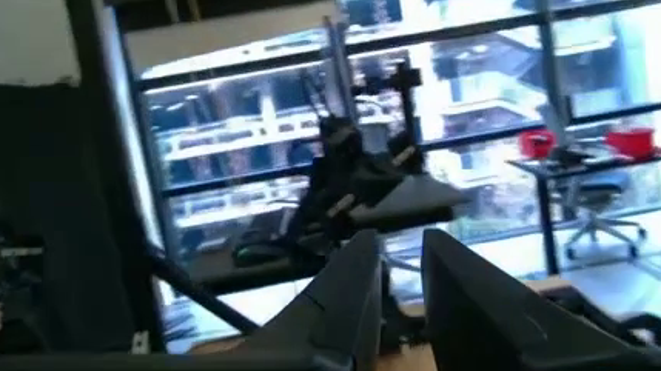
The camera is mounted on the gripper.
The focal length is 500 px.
Looking at this photo, what's the depth of the point at 182,208? Round it. Tell me briefly.
Answer:
Looks like 369 cm.
Measure the point at 290,43 to the point at 355,191, straight line. Round it. Tell me briefly.
Answer:
Close to 277 cm.
From this vantage point, how far off is the point at 202,82? Round it. Tell me briefly.
Answer:
About 350 cm from the camera.
